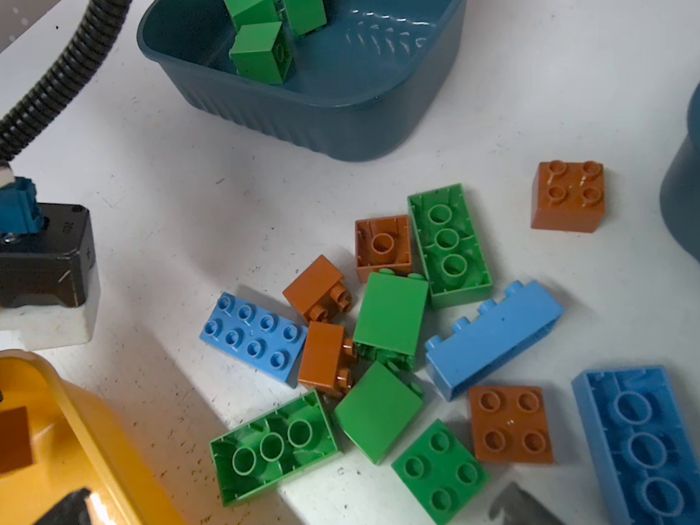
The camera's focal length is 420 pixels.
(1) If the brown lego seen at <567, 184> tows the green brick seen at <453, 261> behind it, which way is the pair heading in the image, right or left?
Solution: Right
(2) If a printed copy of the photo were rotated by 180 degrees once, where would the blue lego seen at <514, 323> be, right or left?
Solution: Left
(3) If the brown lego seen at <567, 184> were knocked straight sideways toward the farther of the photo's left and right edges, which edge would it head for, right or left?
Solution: Left
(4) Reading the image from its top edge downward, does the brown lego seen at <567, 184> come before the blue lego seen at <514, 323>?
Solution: Yes
